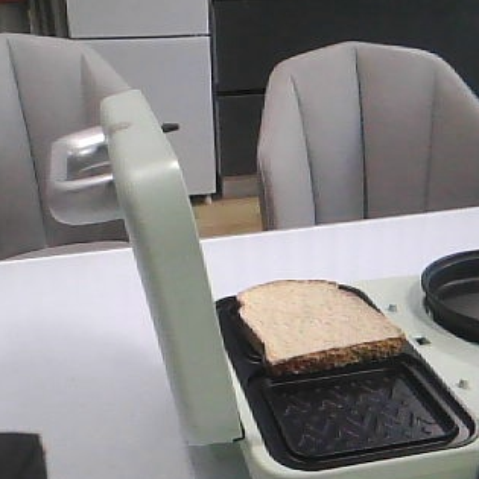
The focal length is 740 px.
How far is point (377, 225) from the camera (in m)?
0.979
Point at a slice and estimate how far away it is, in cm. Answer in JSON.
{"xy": [307, 326], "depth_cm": 56.8}
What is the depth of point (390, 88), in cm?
143.6
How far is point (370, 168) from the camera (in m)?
1.466
